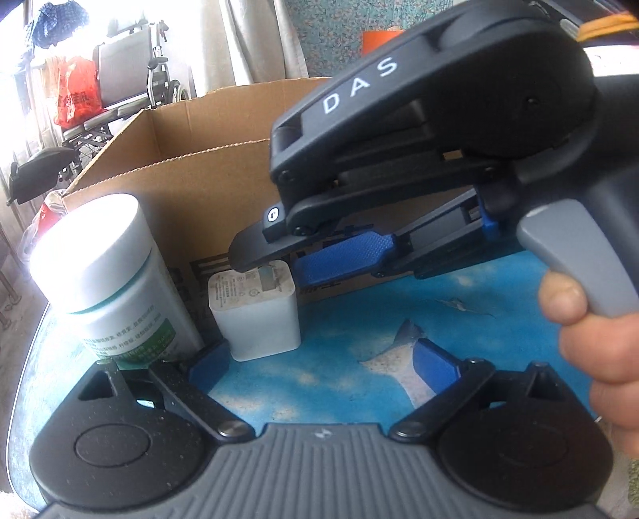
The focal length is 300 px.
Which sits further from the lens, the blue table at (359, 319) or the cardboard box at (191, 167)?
blue table
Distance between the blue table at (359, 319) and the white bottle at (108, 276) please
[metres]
0.159
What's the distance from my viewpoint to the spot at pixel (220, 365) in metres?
0.129
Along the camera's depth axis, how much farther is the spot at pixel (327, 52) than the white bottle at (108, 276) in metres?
1.492
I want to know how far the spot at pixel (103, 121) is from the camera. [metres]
0.884
